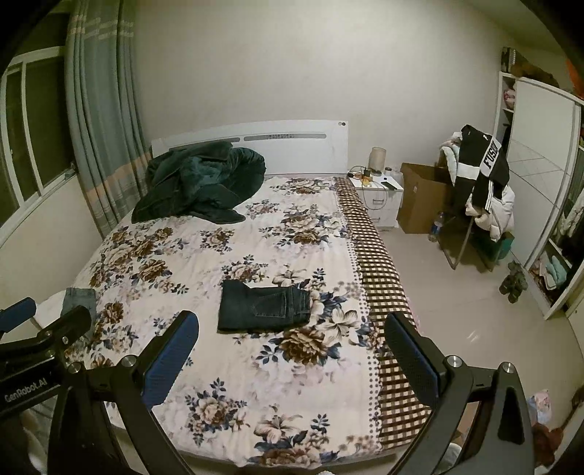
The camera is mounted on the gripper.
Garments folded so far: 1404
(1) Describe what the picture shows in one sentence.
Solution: A bedroom seen from above a bed with a floral cover and dark clothing on it, with a white bedside cabinet, a cardboard box and a clothes-covered chair to the right, and black gripper parts along the bottom edge.
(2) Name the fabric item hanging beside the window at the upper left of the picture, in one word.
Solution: Curtain
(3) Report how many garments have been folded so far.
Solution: 1404 garments
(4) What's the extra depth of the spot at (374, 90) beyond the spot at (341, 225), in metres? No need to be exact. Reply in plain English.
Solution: 0.3 m, approximately.
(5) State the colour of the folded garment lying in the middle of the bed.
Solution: Black or very dark grey
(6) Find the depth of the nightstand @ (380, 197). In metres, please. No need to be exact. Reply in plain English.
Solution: It's roughly 1.8 m from the lens.
